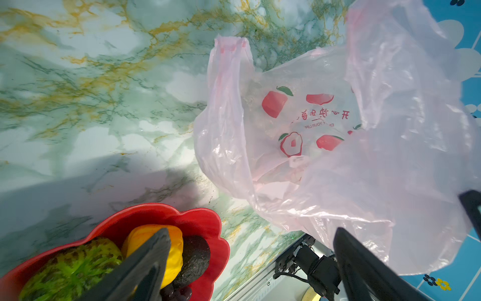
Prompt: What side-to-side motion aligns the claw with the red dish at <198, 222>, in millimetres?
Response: Probably 78mm left.

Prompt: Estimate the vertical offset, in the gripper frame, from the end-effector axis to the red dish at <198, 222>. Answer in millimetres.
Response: Move 130mm down.

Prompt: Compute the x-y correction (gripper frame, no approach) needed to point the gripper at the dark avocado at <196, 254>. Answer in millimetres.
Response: Go 78mm left and 161mm down.

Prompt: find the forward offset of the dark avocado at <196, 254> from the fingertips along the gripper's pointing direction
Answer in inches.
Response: 3.5in or so.

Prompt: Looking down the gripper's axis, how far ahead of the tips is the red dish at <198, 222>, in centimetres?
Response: About 11.5cm, forward only.

